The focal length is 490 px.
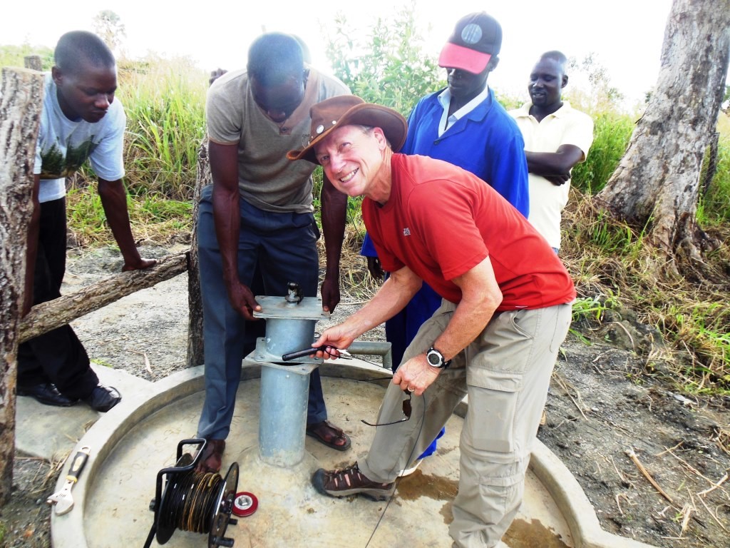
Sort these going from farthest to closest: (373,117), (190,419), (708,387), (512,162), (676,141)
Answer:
(676,141), (708,387), (190,419), (512,162), (373,117)

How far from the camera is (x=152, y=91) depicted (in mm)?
6500

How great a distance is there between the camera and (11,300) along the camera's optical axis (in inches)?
78.1

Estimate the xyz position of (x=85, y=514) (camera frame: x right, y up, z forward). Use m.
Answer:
(-1.22, -1.05, 2.14)

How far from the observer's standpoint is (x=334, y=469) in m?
2.59

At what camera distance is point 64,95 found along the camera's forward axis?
2.17 meters

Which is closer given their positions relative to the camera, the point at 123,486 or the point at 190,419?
the point at 123,486

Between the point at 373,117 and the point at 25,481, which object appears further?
the point at 25,481

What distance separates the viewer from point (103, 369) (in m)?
3.22

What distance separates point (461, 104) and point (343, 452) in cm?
194

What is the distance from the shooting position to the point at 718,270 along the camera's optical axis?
5.38 m

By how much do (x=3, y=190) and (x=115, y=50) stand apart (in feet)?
23.8

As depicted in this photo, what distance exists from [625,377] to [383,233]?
2.88 meters

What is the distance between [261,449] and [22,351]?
1484 millimetres

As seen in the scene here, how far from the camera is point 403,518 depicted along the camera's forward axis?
232 centimetres

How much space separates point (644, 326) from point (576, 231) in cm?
147

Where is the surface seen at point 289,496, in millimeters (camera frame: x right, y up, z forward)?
(-361, -1058, 2328)

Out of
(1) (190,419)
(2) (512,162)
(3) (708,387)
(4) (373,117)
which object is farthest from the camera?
(3) (708,387)

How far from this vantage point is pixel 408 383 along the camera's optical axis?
6.16ft

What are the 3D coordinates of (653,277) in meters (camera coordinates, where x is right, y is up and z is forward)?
(2.93, -0.03, 4.97)

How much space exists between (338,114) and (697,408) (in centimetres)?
337

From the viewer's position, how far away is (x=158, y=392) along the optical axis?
9.07 feet

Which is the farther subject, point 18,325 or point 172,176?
point 172,176
